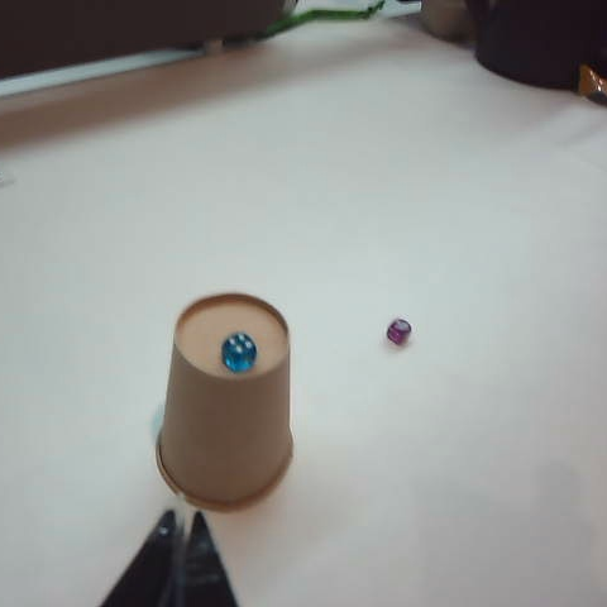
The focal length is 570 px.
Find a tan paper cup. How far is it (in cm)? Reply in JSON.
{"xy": [224, 445], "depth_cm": 27.5}
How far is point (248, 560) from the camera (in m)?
0.279
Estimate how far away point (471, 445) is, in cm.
33.5
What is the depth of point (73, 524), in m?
0.286
